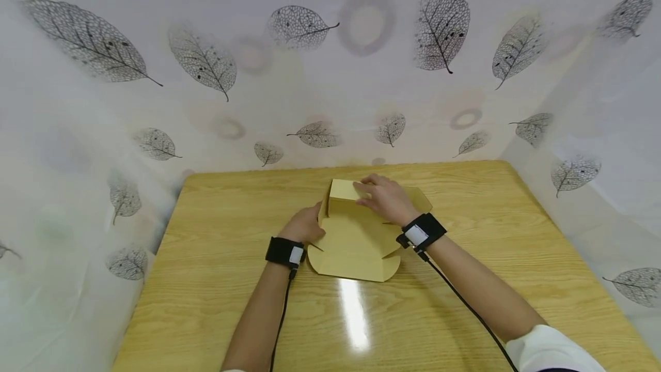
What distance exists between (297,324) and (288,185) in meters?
0.38

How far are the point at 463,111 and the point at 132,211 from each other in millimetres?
799

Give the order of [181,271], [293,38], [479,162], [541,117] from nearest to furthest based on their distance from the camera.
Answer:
[293,38] < [181,271] < [541,117] < [479,162]

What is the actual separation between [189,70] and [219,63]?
0.06m

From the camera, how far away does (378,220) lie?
0.62m

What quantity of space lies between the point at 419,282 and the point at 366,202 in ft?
0.74

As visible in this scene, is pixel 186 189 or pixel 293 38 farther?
pixel 186 189

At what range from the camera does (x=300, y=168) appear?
2.443 feet

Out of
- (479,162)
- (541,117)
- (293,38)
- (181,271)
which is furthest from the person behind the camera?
(479,162)

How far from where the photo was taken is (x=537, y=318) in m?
0.36

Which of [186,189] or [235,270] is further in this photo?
[186,189]

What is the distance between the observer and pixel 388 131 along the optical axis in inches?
24.58

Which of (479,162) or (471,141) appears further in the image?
(479,162)

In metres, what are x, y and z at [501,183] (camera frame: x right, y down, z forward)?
(0.494, -0.009, 0.708)

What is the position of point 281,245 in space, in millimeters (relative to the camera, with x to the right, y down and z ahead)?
(-95, 126, 467)

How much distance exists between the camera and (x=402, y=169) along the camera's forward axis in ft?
2.45

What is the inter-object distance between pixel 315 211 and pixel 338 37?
1.215ft

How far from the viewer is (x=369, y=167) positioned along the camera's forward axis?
2.465 ft

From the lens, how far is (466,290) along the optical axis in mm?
403

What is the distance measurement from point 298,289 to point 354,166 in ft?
1.35

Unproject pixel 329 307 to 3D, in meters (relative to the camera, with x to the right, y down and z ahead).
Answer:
(-0.003, 0.278, 0.505)

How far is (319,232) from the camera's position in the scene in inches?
21.30

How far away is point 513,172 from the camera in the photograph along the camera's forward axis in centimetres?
72.6
